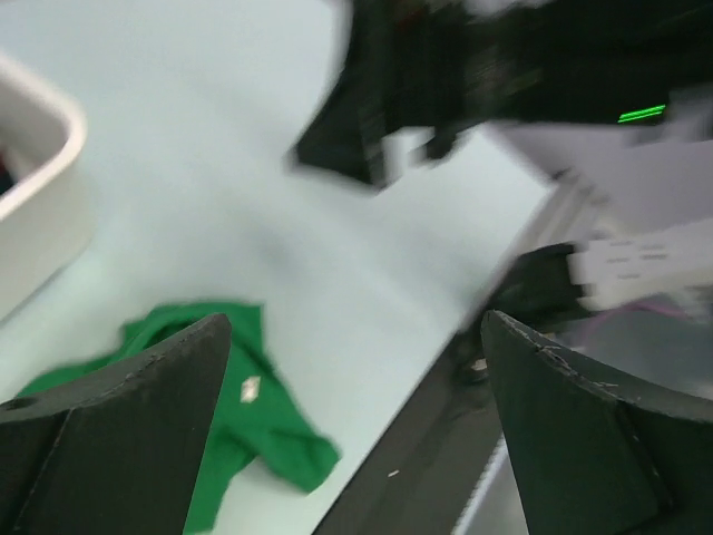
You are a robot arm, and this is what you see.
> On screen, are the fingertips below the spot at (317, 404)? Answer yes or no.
no
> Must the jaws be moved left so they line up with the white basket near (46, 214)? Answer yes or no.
yes
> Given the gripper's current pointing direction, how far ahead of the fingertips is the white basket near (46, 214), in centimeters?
17.1 centimetres
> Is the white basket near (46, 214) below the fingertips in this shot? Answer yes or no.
no
